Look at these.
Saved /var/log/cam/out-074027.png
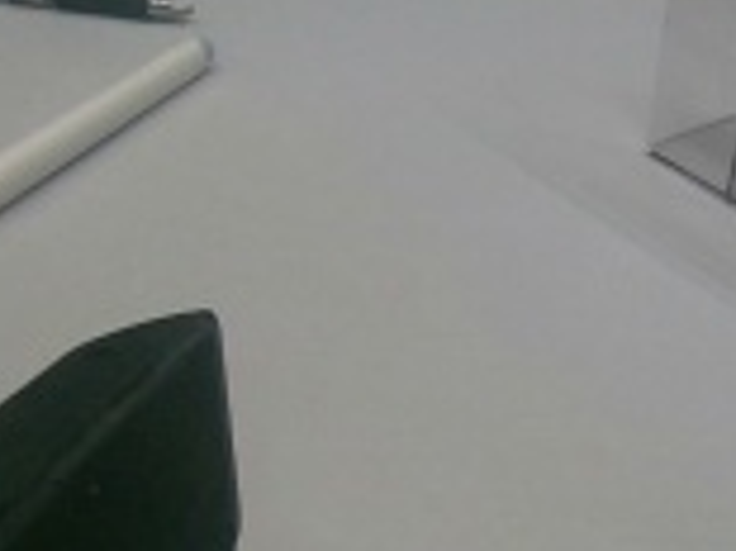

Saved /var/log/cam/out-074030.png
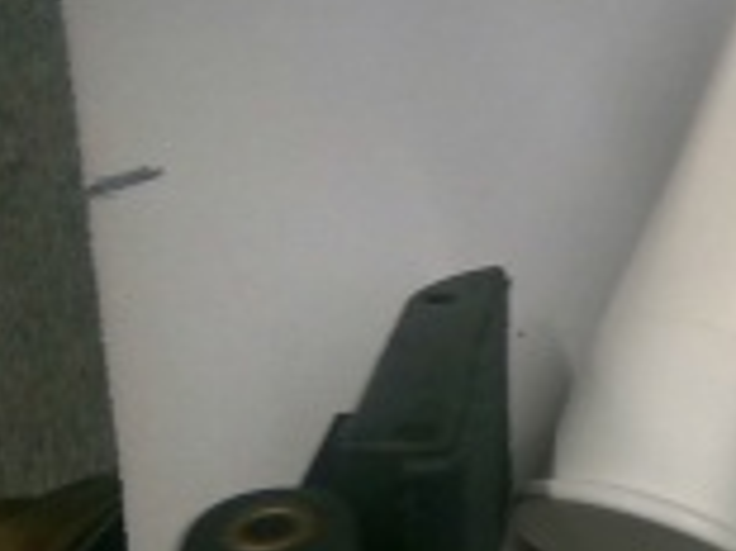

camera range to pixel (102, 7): 14.7 cm
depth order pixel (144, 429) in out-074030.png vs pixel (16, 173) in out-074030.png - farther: pixel (16, 173) in out-074030.png
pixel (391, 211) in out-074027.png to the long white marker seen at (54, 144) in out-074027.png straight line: 10.4 cm
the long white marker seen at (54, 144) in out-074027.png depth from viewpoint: 34.0 cm
